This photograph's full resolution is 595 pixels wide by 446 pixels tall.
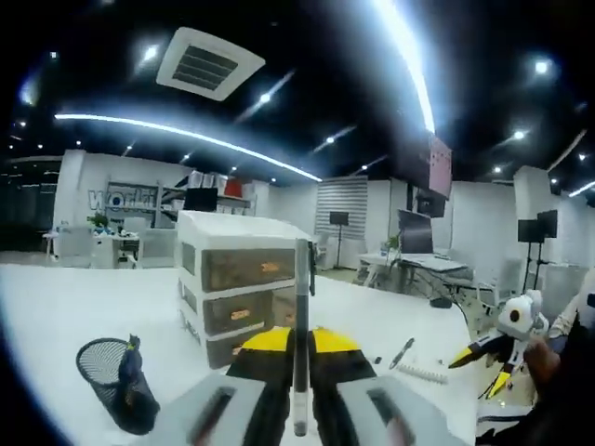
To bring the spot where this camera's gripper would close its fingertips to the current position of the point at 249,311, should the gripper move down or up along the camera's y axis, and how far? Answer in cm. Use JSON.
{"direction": "down", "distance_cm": 7.0}

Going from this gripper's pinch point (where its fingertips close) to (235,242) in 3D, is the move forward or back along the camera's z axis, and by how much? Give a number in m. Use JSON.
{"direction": "forward", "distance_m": 0.142}

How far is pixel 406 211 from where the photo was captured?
0.890 meters

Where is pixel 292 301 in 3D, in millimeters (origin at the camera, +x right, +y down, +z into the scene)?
(-17, 127, 373)

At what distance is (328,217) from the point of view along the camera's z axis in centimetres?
553.0

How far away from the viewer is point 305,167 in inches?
196.11

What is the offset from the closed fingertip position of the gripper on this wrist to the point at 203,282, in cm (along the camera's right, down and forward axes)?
(-12.8, 1.1, 10.9)

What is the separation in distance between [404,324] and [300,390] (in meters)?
0.502

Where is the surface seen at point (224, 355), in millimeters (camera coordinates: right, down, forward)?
(-123, 191, 257)

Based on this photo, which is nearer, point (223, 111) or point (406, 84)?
point (406, 84)

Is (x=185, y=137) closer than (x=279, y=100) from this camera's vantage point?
No

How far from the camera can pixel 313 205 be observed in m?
5.839

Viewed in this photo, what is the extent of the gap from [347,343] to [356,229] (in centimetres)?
520.0

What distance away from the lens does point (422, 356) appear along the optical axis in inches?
11.36

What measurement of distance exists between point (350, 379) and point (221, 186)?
5.613 m

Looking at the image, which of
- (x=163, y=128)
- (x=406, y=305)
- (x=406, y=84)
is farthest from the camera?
(x=163, y=128)

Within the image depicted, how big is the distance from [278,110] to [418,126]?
2.496m

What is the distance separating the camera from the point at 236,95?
6.988 ft

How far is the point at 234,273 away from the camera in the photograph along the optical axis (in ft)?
0.882

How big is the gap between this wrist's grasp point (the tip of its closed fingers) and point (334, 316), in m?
0.464

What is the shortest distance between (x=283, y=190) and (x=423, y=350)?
256.16 inches

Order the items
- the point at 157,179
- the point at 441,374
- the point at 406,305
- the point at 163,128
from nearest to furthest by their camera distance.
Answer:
the point at 441,374, the point at 406,305, the point at 163,128, the point at 157,179

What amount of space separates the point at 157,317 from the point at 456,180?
548.0 centimetres

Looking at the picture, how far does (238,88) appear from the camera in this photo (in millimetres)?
1995

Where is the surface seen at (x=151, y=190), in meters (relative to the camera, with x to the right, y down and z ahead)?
(-3.596, -1.124, 3.600)

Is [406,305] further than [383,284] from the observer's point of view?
No

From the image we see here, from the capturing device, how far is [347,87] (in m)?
1.963
